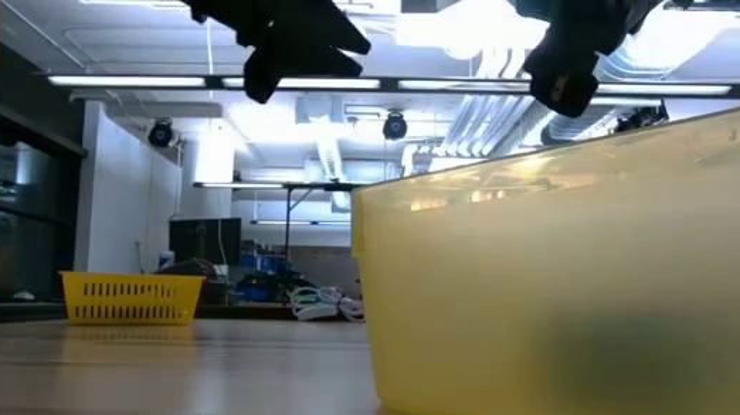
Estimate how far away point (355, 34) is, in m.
0.384
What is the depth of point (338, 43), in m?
0.374
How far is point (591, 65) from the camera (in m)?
0.429
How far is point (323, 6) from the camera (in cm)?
37.4
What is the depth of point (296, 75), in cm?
41.7
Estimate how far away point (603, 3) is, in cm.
38.8
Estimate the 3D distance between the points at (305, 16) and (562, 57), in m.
0.223
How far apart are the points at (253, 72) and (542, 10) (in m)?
0.295
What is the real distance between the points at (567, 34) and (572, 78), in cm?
8.7
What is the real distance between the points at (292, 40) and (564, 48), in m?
0.238
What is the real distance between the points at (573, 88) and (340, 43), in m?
0.267
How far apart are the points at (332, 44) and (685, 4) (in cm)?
36.7
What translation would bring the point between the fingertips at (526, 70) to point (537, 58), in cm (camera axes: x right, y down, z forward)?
0.8, -0.8, -0.4
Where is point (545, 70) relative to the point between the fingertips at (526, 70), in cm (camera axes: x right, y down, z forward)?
1.7, -0.1, 0.2
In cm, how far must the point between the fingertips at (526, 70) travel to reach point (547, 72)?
2.2
